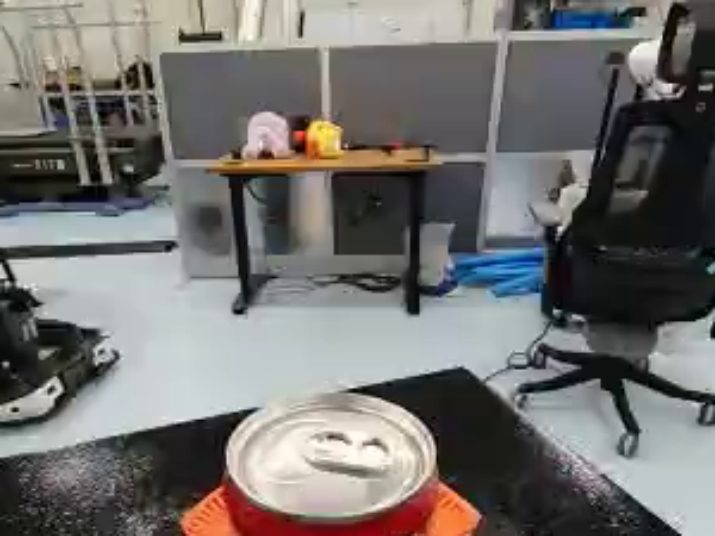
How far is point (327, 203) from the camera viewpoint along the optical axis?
325.3cm

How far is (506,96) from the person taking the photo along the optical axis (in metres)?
3.071

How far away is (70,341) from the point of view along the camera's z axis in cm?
218.8

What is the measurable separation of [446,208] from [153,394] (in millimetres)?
1854

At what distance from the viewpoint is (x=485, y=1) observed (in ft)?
23.728

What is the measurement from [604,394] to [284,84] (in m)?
2.084

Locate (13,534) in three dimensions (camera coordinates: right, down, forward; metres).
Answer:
(-0.219, 0.166, 0.323)

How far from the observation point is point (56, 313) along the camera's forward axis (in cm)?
290.6

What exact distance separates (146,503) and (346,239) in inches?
116.52

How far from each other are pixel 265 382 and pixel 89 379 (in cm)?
71.1

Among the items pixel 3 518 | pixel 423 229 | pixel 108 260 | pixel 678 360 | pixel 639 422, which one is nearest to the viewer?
pixel 3 518

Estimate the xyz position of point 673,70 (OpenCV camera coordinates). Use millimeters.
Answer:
(736, -443, 1505)

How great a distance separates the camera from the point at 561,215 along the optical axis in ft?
6.513

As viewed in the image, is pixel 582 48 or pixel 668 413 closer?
pixel 668 413

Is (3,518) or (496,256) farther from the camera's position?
(496,256)

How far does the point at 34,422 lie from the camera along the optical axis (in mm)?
1885

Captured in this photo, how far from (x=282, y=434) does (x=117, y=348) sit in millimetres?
2568

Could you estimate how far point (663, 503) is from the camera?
1.488m

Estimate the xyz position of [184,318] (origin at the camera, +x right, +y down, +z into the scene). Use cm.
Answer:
(-86.1, 25.1, 283.0)

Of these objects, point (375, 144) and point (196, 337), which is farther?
point (375, 144)

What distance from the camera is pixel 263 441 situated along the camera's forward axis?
0.146 m

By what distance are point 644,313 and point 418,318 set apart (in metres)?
1.170

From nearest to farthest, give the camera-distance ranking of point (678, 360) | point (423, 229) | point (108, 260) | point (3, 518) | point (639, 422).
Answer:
1. point (3, 518)
2. point (639, 422)
3. point (678, 360)
4. point (423, 229)
5. point (108, 260)
